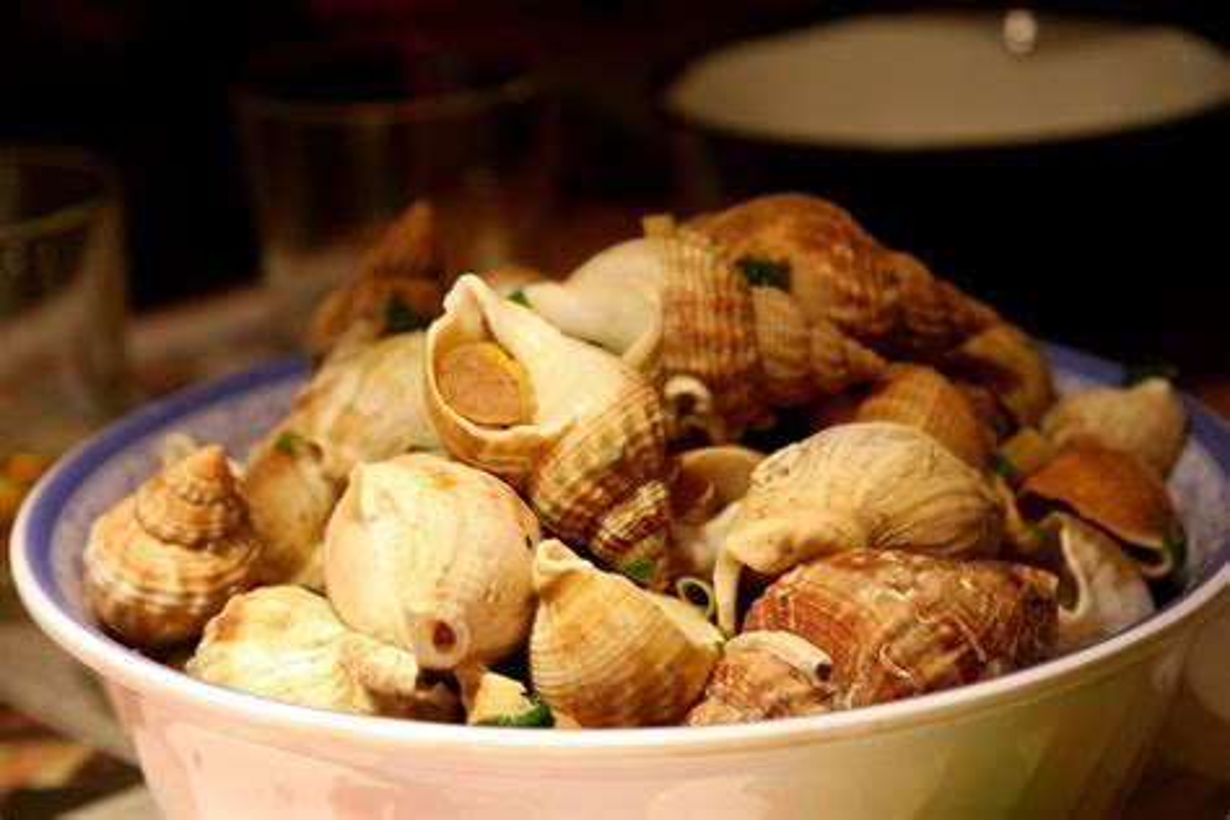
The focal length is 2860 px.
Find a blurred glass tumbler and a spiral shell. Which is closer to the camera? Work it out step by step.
Blurred glass tumbler: at (390, 162), depth ~ 86.6 cm
Spiral shell: at (893, 629), depth ~ 45.1 cm
Comparison: 45.1 < 86.6
Closer: spiral shell
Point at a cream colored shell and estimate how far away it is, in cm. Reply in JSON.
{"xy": [564, 432], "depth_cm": 47.5}
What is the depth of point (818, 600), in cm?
45.7
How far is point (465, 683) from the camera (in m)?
0.461
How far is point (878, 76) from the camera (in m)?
0.813
